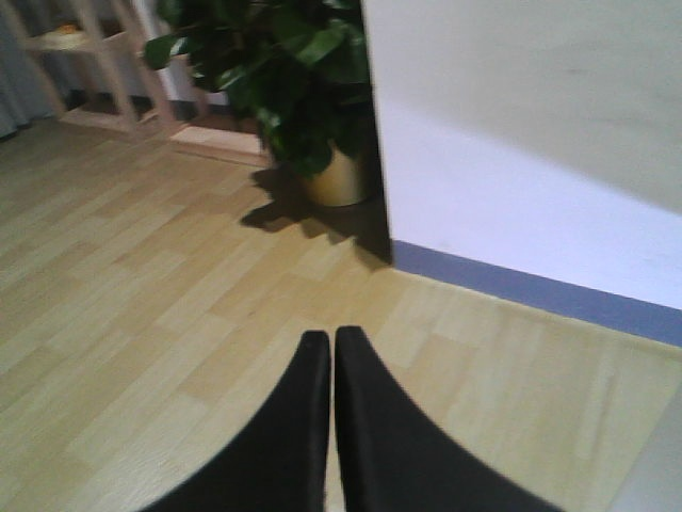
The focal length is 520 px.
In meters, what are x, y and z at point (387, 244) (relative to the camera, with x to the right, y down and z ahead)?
(0.181, 0.037, 1.679)

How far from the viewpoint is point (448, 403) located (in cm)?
117.9

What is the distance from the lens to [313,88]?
1.558m

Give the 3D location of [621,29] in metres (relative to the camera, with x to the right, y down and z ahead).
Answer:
(0.491, -0.344, 0.903)

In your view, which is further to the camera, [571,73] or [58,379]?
[58,379]

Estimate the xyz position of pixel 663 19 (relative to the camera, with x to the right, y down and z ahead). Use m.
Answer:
(0.539, -0.346, 0.866)

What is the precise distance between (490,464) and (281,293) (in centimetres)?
75.0

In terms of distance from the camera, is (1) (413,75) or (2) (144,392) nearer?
(1) (413,75)

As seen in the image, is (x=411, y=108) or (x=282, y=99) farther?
(x=282, y=99)

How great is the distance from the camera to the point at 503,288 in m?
1.382

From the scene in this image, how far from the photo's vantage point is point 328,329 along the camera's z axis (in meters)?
1.426

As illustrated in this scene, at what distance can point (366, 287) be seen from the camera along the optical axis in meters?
1.535

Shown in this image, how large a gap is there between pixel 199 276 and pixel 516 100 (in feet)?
3.601

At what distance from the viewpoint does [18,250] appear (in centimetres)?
201.3

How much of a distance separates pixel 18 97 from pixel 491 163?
2908mm

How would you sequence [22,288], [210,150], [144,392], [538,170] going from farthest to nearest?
1. [210,150]
2. [22,288]
3. [144,392]
4. [538,170]

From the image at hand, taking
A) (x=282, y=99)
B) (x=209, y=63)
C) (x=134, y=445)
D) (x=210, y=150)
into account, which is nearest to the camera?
(x=134, y=445)

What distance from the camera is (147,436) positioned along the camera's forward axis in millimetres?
1234

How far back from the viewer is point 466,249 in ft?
4.499

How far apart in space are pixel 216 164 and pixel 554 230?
5.191ft

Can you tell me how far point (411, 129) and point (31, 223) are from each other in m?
1.698

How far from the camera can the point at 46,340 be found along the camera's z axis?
1.565 meters

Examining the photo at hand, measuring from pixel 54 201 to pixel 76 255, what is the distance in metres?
0.524
